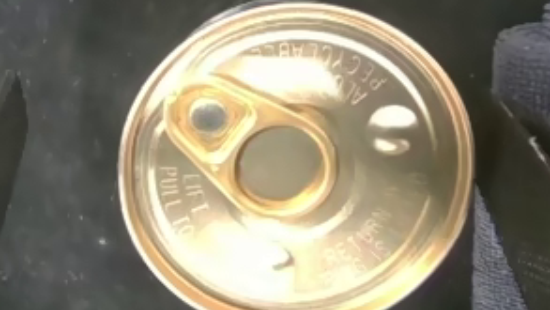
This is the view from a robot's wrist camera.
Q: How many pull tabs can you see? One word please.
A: One
Q: Would the short tin located at x=297, y=164 be more than 8.8 cm from the camera in this shot?
A: Yes.
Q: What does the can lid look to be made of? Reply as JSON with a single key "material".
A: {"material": "metal"}
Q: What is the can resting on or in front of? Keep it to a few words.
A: a dark surface
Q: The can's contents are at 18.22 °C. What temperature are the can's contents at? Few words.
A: 18.22 °C
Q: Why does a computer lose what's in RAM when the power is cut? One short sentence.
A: RAM is volatile, so it needs power to hold its data.
